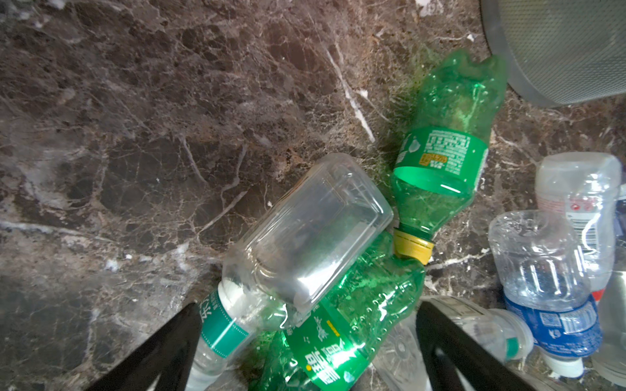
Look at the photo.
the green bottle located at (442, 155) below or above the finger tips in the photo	above
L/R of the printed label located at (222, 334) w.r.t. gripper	left
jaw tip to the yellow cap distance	11.0 centimeters
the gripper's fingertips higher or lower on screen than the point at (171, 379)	higher
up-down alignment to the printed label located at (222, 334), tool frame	4.2 centimeters down
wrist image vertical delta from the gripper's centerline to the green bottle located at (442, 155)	3.7 centimeters up
